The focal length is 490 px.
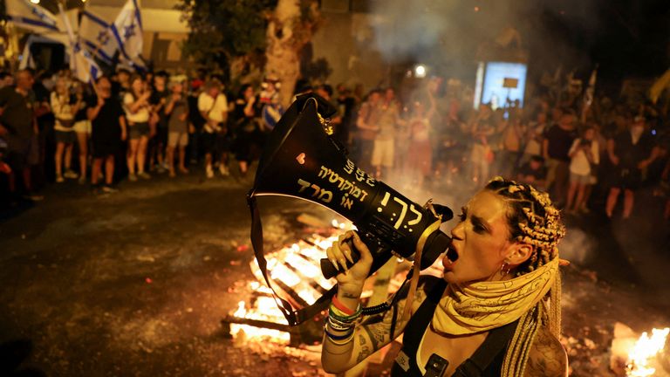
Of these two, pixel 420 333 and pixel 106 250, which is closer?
pixel 420 333

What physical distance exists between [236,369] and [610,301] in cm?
441

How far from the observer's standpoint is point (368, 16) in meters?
16.9

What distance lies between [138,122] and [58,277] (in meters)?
4.61

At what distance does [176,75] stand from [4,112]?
26.8 ft

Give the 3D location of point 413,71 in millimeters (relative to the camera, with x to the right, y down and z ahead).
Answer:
(2820, -4191, 17516)

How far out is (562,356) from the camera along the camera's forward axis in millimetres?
1767

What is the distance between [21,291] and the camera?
5.14 metres

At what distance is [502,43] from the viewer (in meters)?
18.8

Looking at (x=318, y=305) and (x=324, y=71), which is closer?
(x=318, y=305)

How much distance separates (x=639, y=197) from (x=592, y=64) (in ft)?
38.4

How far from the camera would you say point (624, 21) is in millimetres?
17953

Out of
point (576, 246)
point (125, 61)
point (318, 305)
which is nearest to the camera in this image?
point (318, 305)

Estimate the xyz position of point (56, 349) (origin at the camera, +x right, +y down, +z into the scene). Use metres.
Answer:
(-2.38, 1.38, 4.19)

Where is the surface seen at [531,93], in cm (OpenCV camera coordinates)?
(793, -382, 1977)

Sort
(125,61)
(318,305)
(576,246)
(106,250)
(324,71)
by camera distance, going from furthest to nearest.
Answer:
(324,71) > (125,61) > (576,246) > (106,250) > (318,305)

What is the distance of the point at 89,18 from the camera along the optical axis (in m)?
9.80

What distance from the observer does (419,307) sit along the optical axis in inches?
84.5

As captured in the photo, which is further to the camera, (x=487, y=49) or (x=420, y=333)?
(x=487, y=49)

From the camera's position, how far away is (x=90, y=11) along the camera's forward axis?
32.3 feet

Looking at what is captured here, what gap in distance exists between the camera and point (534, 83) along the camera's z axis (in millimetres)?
19578

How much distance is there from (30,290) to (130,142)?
494 centimetres

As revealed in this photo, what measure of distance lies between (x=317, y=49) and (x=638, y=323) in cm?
1365
